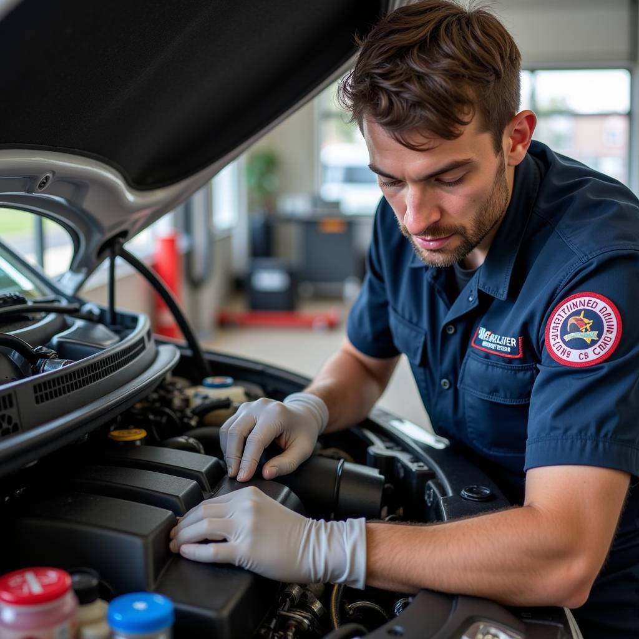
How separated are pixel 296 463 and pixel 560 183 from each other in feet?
2.16

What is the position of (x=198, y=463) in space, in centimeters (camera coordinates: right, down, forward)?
(-17, 21, 107)

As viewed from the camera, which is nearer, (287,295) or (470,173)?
(470,173)

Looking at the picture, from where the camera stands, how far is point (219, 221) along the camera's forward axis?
24.5 ft

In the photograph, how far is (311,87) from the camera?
4.71 feet

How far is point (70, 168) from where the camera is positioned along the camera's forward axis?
47.9 inches

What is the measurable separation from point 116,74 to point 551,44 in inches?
319

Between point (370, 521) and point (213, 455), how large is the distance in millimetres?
381

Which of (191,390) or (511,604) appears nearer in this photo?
(511,604)

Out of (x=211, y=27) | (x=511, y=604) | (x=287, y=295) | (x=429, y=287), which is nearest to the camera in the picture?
(x=511, y=604)

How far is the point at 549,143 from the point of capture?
8578mm

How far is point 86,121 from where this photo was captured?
1133 mm

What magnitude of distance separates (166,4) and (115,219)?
61 centimetres

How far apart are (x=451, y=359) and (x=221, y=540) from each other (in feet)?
2.04

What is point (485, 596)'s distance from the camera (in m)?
0.89

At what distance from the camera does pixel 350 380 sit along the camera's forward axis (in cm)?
158

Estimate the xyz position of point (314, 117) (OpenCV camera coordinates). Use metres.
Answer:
(-0.05, -2.25, 8.26)

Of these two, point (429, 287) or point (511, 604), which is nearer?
point (511, 604)

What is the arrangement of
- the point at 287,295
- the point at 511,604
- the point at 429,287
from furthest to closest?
the point at 287,295 → the point at 429,287 → the point at 511,604

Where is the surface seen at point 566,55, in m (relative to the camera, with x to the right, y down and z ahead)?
(2.71, -2.90, 8.14)

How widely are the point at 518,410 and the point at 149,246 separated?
14.4 ft

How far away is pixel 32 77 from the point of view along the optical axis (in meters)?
0.90

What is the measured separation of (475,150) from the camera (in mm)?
1123
